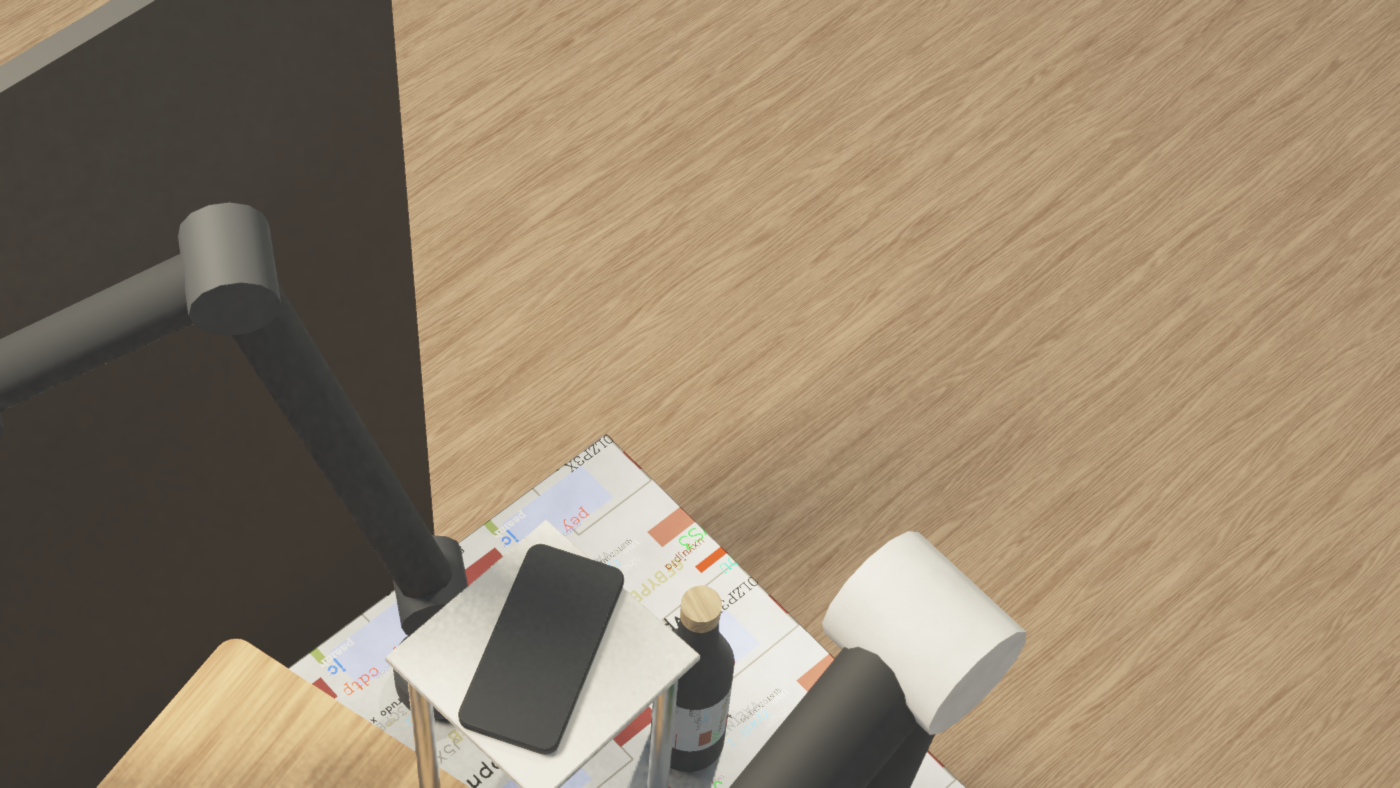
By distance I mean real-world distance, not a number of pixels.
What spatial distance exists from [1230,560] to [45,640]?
4.552 ft

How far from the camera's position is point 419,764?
6.283ft

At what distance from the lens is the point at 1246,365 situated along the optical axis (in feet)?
10.367

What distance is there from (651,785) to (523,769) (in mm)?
244

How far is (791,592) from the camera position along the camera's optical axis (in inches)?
116.57

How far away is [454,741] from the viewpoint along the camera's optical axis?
2047 mm

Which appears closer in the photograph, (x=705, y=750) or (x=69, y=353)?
(x=69, y=353)

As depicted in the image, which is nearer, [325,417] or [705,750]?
[325,417]

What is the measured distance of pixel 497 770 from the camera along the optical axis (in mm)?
2036

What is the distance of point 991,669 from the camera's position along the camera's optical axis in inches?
52.79

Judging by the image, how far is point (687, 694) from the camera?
1.925 meters

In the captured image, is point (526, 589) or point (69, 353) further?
point (526, 589)

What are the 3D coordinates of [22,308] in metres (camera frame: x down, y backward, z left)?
(-0.066, -1.987, 0.524)

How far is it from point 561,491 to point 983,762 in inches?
34.38

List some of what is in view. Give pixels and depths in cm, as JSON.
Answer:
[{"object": "phone", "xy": [541, 649], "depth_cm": 177.5}]

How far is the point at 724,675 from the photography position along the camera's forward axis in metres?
1.927

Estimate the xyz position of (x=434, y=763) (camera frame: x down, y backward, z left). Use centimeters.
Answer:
(27.6, -191.6, 19.8)

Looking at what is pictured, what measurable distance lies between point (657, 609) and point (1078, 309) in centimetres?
122.0
